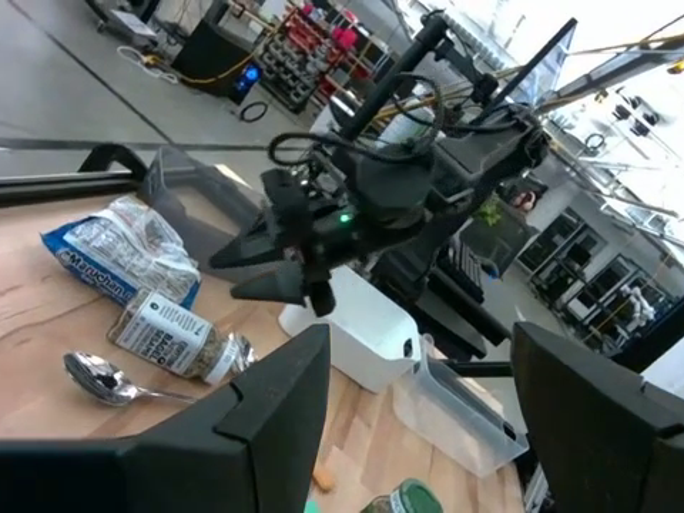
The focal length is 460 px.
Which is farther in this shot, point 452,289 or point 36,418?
point 452,289

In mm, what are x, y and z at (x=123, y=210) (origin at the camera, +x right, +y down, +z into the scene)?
(-217, -46, 481)

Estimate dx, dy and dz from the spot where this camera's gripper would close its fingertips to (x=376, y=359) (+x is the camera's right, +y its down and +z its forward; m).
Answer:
(0.029, 0.120, 0.514)

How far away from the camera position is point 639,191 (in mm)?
4259

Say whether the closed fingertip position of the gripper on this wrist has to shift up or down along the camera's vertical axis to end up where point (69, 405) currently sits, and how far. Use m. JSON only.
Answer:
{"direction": "down", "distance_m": 0.090}

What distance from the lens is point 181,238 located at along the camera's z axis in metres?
0.56

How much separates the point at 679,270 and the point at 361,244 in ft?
16.20

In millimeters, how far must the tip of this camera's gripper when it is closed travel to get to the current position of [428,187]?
295

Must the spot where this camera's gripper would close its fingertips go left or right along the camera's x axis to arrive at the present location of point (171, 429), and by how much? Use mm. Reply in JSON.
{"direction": "left", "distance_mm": 42}

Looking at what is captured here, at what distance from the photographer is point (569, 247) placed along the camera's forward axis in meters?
4.58

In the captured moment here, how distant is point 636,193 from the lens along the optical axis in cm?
427.5

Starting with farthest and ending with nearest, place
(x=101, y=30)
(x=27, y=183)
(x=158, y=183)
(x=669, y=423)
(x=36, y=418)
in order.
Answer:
1. (x=101, y=30)
2. (x=158, y=183)
3. (x=27, y=183)
4. (x=36, y=418)
5. (x=669, y=423)

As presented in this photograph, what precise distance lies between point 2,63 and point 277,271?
2864 mm

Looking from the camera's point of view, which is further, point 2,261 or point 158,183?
point 158,183

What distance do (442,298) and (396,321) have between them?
0.50 m

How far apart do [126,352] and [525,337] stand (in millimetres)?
411

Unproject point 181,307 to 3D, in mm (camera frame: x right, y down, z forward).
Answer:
(-165, 53, 495)

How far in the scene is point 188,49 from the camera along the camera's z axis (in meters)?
4.30

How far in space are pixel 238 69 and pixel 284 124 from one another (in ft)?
2.58

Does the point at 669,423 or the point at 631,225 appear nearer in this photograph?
the point at 669,423

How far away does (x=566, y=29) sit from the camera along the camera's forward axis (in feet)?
2.92

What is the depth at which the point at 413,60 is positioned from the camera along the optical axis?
1.19 m

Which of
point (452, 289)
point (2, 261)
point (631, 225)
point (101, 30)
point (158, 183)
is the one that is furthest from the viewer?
point (631, 225)

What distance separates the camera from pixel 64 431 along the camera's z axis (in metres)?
0.34

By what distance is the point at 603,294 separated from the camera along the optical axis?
4.43 metres

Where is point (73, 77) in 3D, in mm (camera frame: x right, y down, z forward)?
(-1640, -1098, 2973)

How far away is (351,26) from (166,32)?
1733 millimetres
